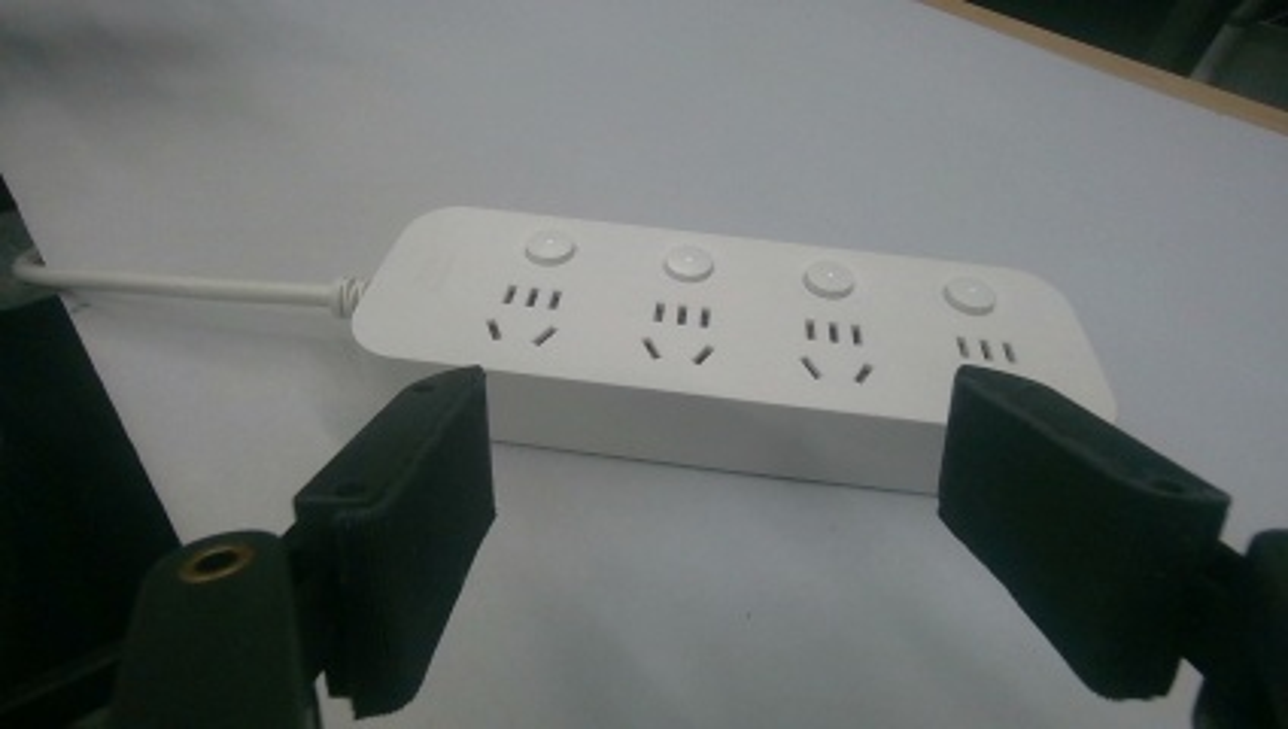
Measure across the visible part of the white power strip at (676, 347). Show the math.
Real size ≈ 19.8 cm
Endpoints: (357, 311), (1109, 397)
Size in pixels = √((1109 − 357)² + (397 − 311)²) = 757 px
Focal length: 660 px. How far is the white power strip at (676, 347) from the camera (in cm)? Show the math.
Distance = focal length × real size / size in pixels = 660 × 19.8 / 757 = 17.3 cm
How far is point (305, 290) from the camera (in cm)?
19.6
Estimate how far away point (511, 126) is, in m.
0.31
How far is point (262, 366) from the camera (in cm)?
20.2
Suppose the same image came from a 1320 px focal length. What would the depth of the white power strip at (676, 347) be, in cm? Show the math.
Distance = focal length × real size / size in pixels = 1320 × 19.8 / 757 = 34.5 cm
